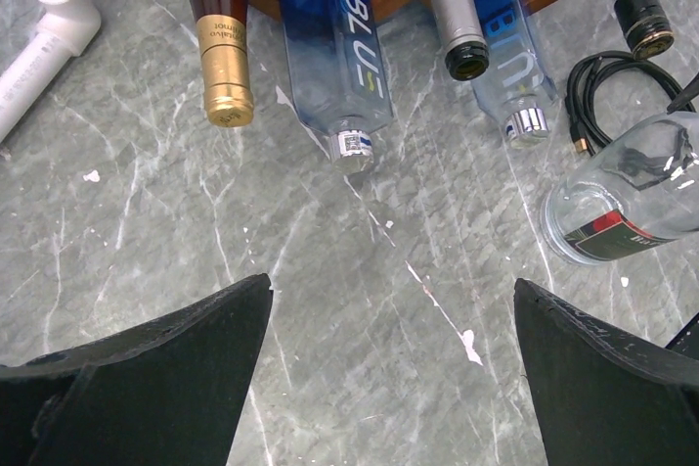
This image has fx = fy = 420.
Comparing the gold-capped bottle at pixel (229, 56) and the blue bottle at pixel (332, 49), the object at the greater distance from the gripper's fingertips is the blue bottle.
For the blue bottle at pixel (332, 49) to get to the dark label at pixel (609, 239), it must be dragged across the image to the right.
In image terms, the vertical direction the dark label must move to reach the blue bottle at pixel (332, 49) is up.
